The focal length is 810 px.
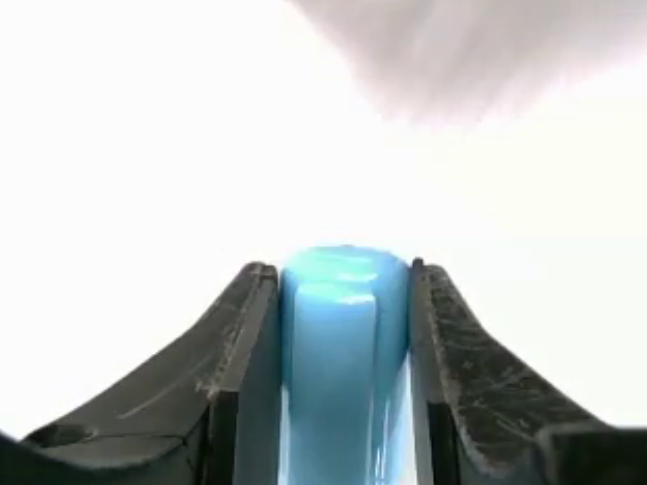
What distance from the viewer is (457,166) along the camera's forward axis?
0.154 metres

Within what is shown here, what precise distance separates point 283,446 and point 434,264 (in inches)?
1.81

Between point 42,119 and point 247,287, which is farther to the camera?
point 42,119

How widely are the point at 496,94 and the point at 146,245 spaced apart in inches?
2.90

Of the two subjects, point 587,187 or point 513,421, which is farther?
point 587,187

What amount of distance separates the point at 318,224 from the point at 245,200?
15 mm

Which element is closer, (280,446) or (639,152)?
(280,446)

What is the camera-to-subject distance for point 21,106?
15.8cm

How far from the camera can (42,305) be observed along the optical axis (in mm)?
165

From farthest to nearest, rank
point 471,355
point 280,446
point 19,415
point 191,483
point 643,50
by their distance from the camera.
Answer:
point 19,415
point 643,50
point 280,446
point 471,355
point 191,483

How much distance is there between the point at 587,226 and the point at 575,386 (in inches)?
1.27

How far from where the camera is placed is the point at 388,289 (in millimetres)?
129

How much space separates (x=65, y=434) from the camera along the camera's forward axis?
76 mm

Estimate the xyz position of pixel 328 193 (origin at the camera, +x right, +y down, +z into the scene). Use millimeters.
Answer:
(1, -10, 157)

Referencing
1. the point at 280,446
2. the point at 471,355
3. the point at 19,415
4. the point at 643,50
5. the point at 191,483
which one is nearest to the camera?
the point at 191,483

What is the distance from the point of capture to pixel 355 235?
0.517 feet

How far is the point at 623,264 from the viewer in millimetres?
155

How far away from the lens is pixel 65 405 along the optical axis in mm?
168

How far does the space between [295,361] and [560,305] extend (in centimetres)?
5.9

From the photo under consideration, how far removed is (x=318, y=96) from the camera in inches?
6.04

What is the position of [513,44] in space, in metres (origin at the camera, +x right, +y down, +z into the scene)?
(0.036, -0.037, 0.149)

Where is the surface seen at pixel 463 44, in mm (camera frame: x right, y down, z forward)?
(26, -37, 150)
